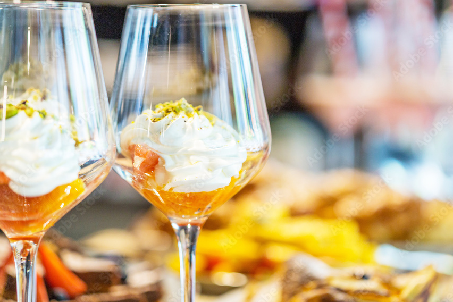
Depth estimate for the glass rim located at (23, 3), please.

Maybe 0.407 m.

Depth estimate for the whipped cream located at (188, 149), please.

Maybe 0.425 m.

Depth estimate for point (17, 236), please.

Maybe 0.425 m.

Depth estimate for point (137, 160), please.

Maybe 0.441 m.

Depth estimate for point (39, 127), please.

Maybe 0.398 m.

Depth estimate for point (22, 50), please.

Maybe 0.406 m.

